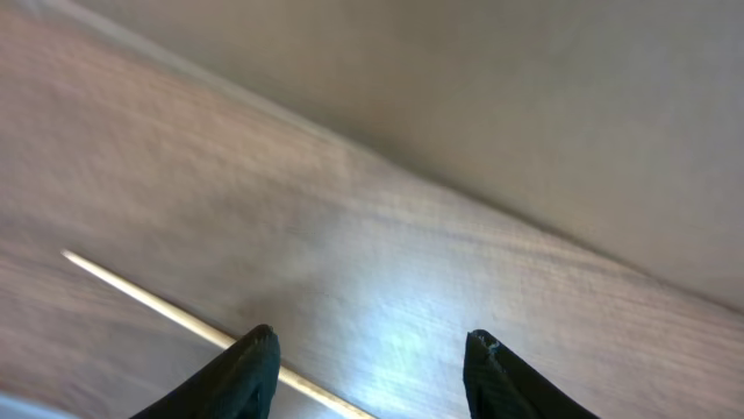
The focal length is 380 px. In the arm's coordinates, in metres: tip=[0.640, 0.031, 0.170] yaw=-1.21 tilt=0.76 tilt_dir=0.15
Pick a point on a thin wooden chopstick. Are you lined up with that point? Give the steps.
Thin wooden chopstick: at (156, 303)
Going straight down, the gripper lands at: (320, 328)
Offset right in the image ≈ -0.107 m
Offset up in the image ≈ 0.015 m
Image right, in the arm's axes = (cos(yaw), sin(yaw)) = (cos(-1.21), sin(-1.21)) = (0.353, -0.936)
Image up, in the arm's axes = (-sin(yaw), cos(yaw)) = (0.936, 0.353)
Move = offset right × image right + offset up × image up = -0.107 × (0.353, -0.936) + 0.015 × (0.936, 0.353) = (-0.024, 0.105) m
Target = tip + move = (0.640, 0.031) + (-0.024, 0.105) = (0.616, 0.136) m
Length of the move = √((-0.024)² + 0.105²) = 0.108 m
Lined up (within 0.02 m)? 0.108 ≥ 0.02, so no
